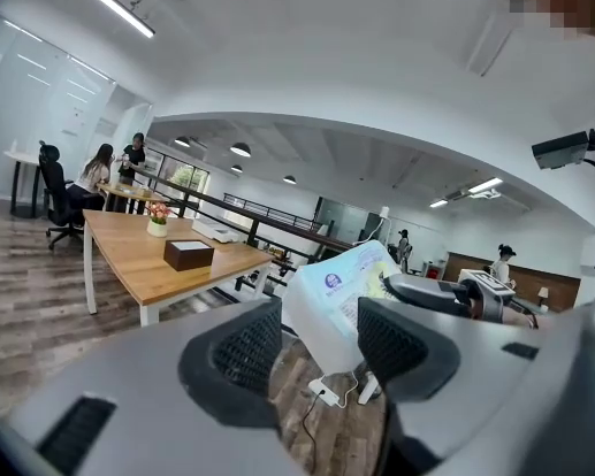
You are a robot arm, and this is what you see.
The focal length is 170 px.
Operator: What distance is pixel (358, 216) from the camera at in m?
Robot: Approximately 6.79 m.
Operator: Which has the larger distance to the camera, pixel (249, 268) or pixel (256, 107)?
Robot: Pixel (256, 107).
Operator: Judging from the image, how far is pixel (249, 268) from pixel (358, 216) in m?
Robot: Approximately 6.45 m.
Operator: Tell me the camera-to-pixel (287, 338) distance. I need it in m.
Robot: Approximately 1.57 m.
